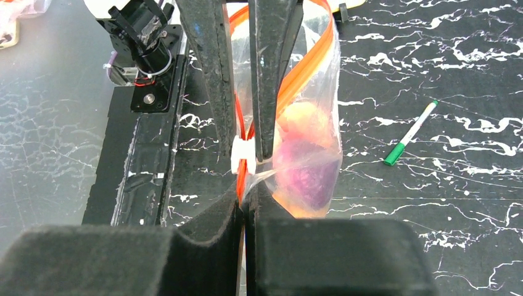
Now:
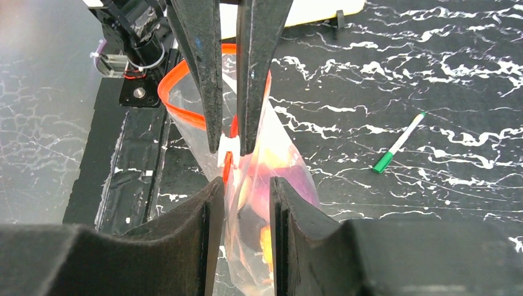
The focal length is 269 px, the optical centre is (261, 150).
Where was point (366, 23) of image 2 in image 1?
[371, 15]
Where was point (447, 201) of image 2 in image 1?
[466, 192]
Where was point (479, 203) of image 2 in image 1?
[502, 193]
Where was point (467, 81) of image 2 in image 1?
[483, 66]
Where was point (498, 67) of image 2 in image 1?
[517, 48]
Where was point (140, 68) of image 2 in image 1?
[149, 75]
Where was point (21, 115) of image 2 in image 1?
[43, 127]
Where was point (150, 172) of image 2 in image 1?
[162, 175]
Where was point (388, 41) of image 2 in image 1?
[395, 31]
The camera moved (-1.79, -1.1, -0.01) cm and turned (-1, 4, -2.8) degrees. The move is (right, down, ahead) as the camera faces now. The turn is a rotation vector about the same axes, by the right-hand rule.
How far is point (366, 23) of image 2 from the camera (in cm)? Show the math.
In image 1: (371, 15)
Lens distortion: small
Corrected for the turn = (371, 15) rotated by (1, -4, 2.8) degrees = (357, 18)
Parallax in x = 357 - 366 = -9 px, too small to triangulate
Estimated depth ~ 52.5 cm
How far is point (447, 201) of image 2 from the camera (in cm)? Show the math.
In image 1: (466, 192)
Lens distortion: small
Corrected for the turn = (466, 192) rotated by (1, -4, 2.8) degrees = (435, 194)
Parallax in x = 435 - 447 = -12 px
Pixels from centre = 435 - 261 = 174 px
Depth = (focal length * move right - pixels from centre * move ahead) / parallax = (269 * (-1.79) - 174 * (-0.01)) / (-12) = (-481.51 - (-1.74)) / (-12) = -479.77 / (-12) = 40.0 cm
